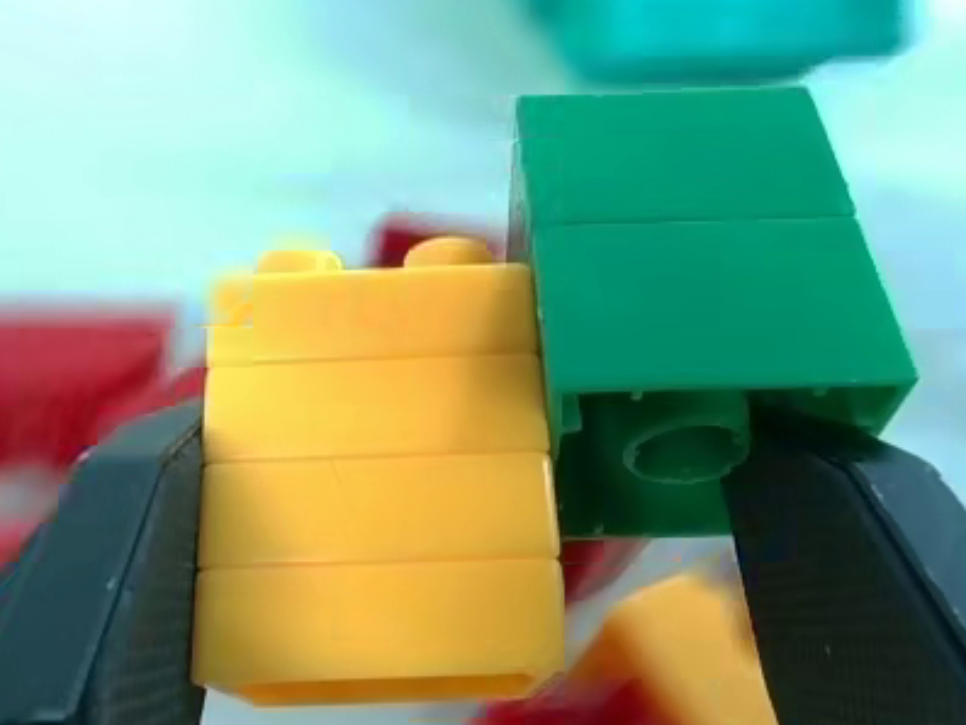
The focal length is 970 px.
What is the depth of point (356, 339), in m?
0.102
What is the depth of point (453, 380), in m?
0.098
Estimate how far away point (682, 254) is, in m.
0.093
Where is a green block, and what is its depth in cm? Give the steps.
Position in the image: (719, 154)
Opposite edges: (516, 162), (832, 150)
Size in the image = sqrt((832 - 516)^2 + (162 - 150)^2) = 316 px
Actual size ≈ 3.3 cm
Depth = focal length * actual size / size in the image = 970 * 3.3 / 316 = 10.1 cm
